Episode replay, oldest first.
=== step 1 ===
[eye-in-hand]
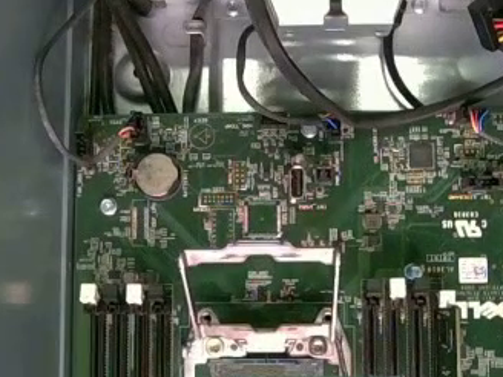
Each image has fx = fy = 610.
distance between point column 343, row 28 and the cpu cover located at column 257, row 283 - 4.8 in
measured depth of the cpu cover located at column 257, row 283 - 10.9 in
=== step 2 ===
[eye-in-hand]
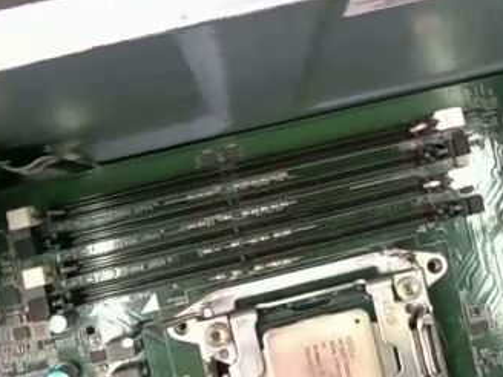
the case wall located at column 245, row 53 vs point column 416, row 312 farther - point column 416, row 312
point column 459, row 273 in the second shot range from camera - 8.6 in
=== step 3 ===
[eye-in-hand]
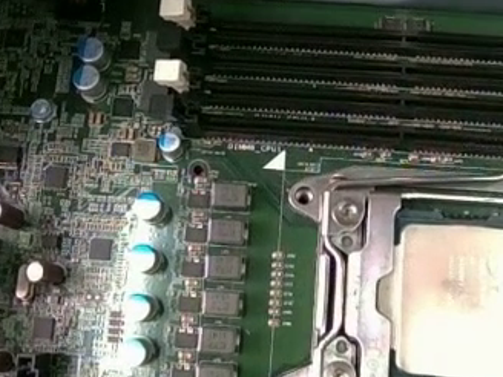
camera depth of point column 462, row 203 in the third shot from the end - 10.8 in
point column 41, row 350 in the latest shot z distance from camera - 6.9 in
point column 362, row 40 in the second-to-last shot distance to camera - 5.6 in
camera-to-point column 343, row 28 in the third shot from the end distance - 8.3 in
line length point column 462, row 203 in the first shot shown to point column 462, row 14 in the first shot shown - 3.8 in
